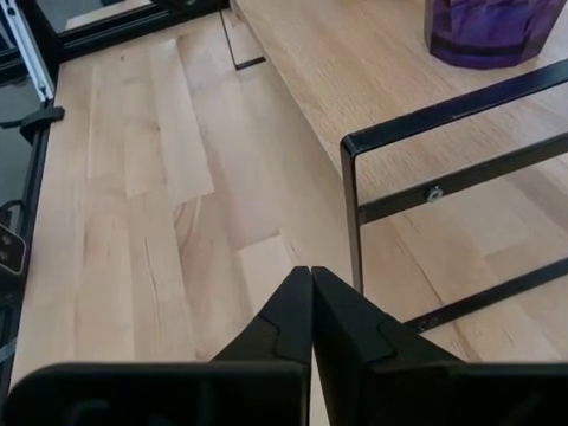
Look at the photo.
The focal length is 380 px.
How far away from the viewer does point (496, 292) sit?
about 27.9 cm
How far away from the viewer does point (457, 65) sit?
about 21.0 cm
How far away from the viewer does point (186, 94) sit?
about 51.5 cm
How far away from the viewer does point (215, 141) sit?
about 44.2 cm
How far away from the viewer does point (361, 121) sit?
about 19.6 cm
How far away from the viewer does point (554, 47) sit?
about 20.3 cm
